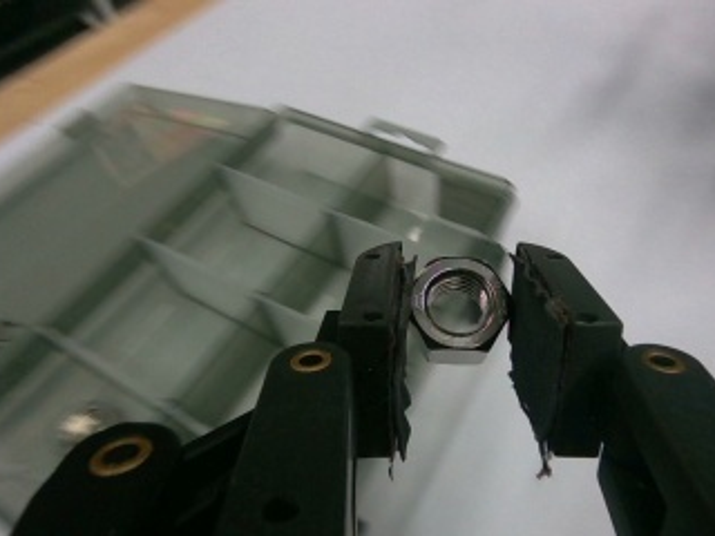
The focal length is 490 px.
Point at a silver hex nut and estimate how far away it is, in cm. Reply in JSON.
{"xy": [461, 295], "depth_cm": 9.2}
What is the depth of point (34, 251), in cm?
24.7
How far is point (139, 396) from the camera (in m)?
0.202
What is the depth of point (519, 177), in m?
0.271
